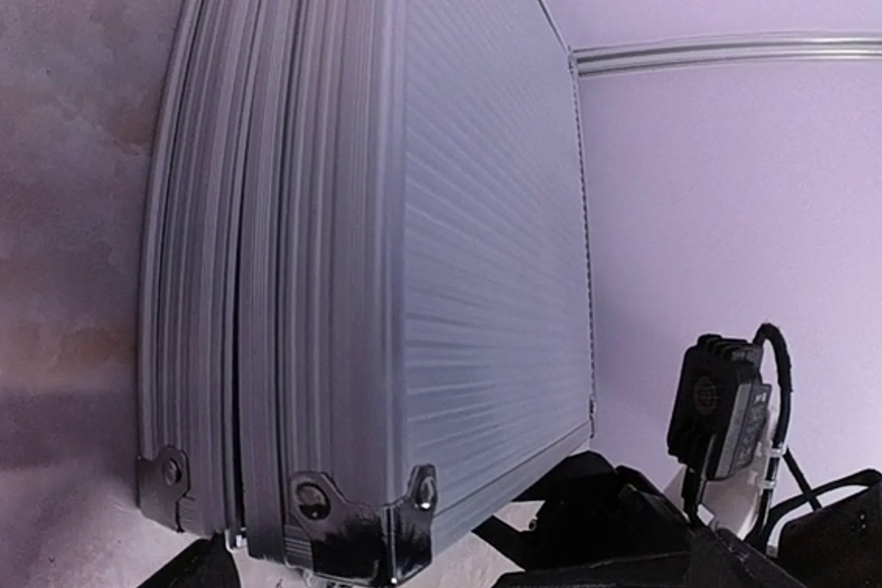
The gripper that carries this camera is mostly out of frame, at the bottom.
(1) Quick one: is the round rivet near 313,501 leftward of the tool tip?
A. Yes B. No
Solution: A.
